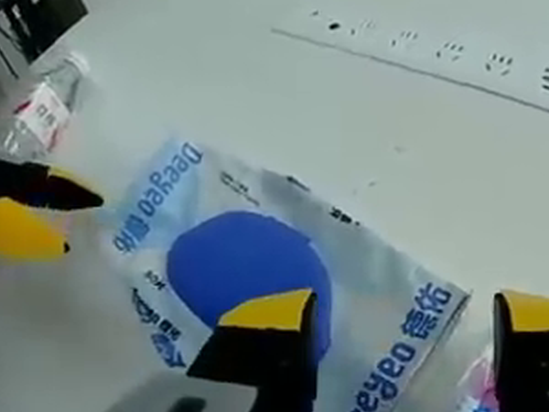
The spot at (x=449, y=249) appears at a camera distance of 18.9 centimeters.
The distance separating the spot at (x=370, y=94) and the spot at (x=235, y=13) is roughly 22.0 centimeters.
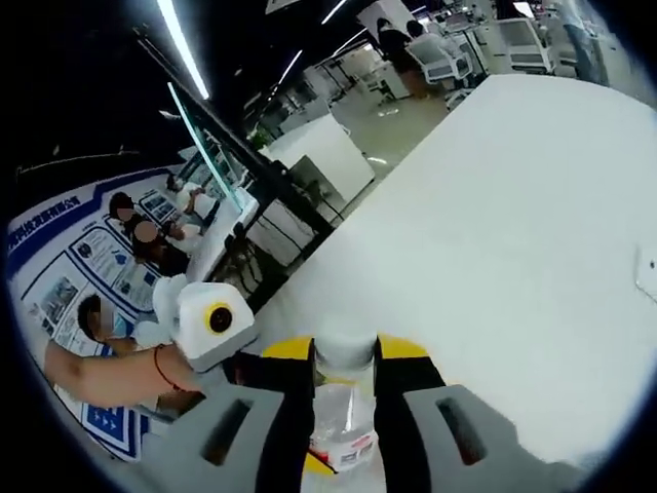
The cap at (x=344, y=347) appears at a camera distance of 9.8 centimeters.
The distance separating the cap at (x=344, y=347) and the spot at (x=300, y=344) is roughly 2.2 centimeters.
